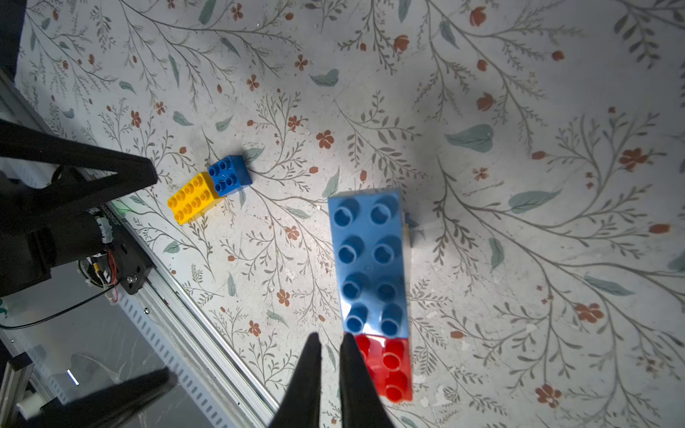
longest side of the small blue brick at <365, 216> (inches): 2.4
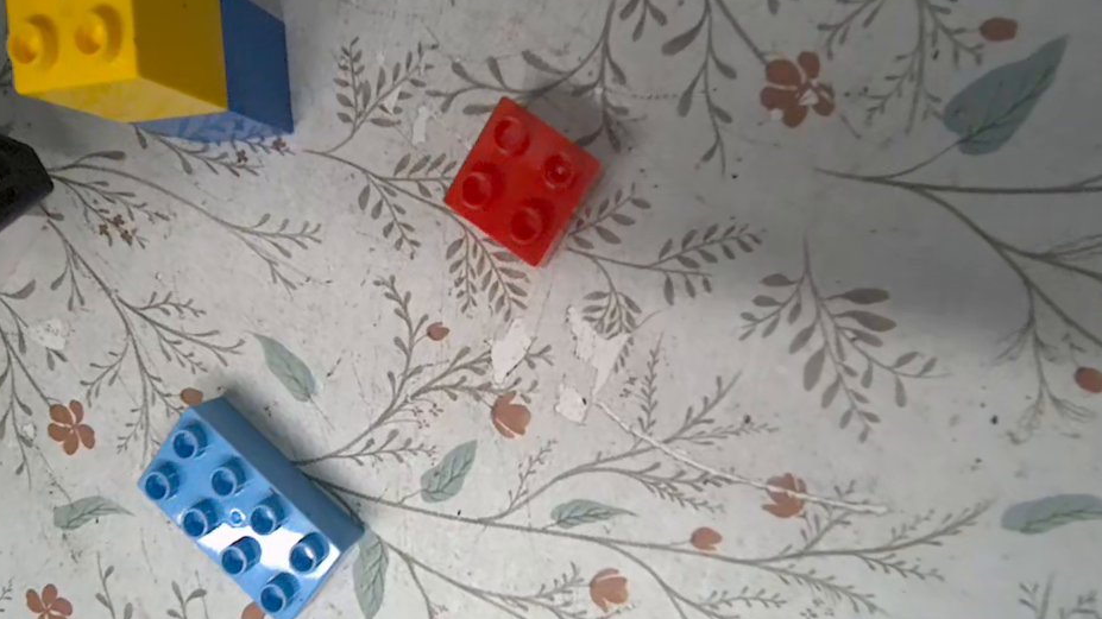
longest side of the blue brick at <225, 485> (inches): 2.5
